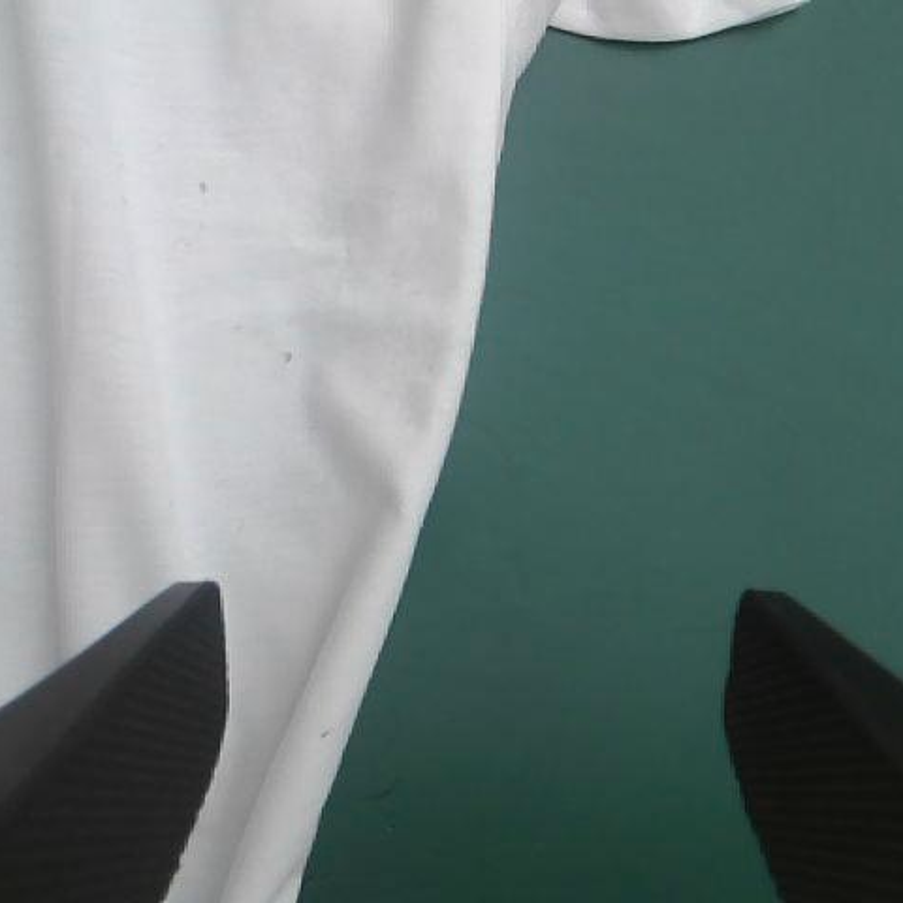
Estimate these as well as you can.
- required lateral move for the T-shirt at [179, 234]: left
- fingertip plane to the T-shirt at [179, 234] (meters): 0.17
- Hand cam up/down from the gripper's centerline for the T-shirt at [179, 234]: up
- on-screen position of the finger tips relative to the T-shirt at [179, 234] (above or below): below
